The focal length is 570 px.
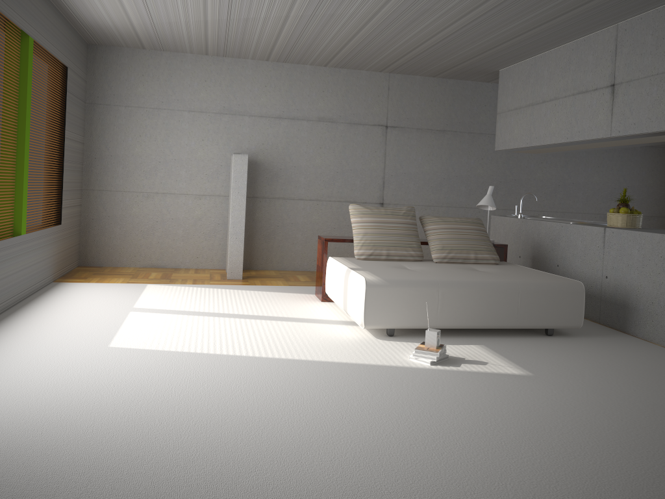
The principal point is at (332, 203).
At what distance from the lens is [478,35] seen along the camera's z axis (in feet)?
21.9

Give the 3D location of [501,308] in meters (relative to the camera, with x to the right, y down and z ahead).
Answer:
(1.52, 0.95, 5.16)

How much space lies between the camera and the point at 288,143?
8716mm

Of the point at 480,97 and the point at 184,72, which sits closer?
the point at 184,72

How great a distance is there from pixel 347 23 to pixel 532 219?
3.50 meters

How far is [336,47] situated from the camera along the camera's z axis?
7.56 metres

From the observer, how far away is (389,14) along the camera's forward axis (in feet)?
19.9

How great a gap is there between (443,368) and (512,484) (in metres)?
1.67

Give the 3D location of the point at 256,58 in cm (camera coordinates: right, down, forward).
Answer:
(-111, -214, 844)

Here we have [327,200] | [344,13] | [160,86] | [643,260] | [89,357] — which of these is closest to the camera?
[89,357]

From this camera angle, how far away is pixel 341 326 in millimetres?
5328

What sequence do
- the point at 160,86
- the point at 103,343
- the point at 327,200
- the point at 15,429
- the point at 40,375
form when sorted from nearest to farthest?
the point at 15,429, the point at 40,375, the point at 103,343, the point at 160,86, the point at 327,200

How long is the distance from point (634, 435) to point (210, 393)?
7.91 feet

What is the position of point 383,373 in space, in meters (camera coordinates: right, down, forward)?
(0.35, 1.18, 3.99)

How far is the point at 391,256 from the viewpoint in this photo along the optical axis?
6252 mm

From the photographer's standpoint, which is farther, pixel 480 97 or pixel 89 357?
pixel 480 97

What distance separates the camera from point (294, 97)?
872 centimetres

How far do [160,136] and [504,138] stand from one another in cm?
495

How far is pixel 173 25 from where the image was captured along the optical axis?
22.7 feet

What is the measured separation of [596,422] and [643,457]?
43cm

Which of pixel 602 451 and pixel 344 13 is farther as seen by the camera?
pixel 344 13

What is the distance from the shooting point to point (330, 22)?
254 inches

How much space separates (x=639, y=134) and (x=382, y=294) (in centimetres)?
308
